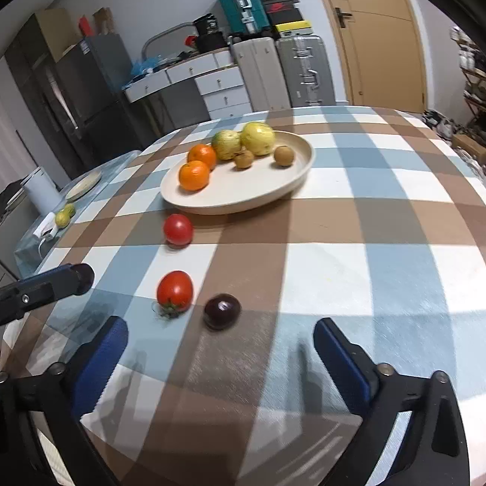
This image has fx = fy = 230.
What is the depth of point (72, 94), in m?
1.552
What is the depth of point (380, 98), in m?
1.535
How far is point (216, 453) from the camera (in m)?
0.099
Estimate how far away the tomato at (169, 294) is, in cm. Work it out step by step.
True size: about 2.9 cm
Edges: (156, 294), (193, 294)
Size in pixels = 193 - 156 = 37 px
Depth = focal length * true size / size in pixels = 230 * 2.9 / 37 = 18.0 cm
